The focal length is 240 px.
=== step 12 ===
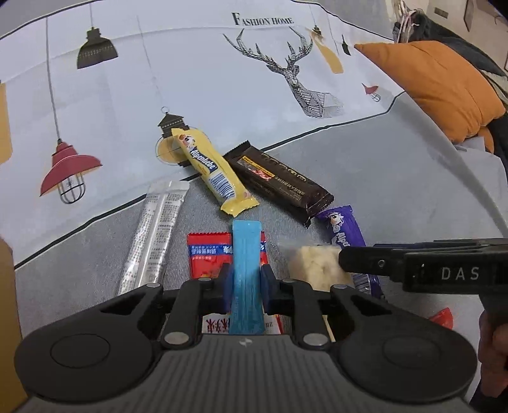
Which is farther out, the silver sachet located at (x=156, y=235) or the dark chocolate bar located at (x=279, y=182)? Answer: dark chocolate bar
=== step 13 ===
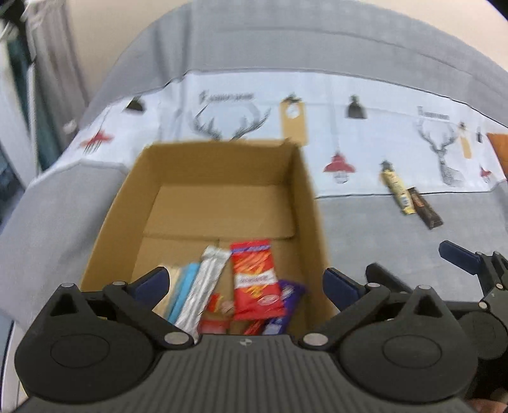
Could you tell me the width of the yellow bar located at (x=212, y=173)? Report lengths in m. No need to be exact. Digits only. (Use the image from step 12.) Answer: 0.03
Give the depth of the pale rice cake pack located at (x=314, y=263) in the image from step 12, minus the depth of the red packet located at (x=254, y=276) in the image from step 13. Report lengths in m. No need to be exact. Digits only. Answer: -0.15
